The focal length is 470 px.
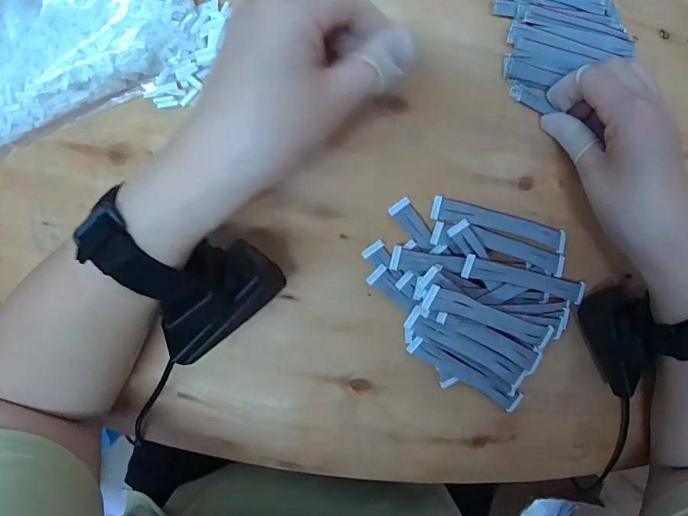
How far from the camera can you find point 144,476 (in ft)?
1.35

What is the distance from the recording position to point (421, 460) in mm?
286

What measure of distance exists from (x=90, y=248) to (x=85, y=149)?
0.419ft

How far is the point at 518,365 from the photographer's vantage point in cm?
26.5

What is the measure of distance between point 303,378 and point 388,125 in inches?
6.27

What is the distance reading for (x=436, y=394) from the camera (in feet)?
0.92

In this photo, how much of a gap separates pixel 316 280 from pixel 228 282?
7.1 cm

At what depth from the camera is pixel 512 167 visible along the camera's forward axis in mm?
268

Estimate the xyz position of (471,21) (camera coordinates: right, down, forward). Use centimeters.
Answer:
(8.3, -14.2, 25.7)

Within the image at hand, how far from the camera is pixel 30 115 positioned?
0.23 meters

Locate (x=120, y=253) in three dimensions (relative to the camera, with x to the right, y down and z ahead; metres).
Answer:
(-0.092, 0.001, 0.179)

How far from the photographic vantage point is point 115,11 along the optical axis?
21.1 cm

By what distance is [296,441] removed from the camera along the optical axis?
28.5 cm

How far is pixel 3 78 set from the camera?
0.708 feet

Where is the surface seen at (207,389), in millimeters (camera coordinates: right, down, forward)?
(-83, 86, 283)
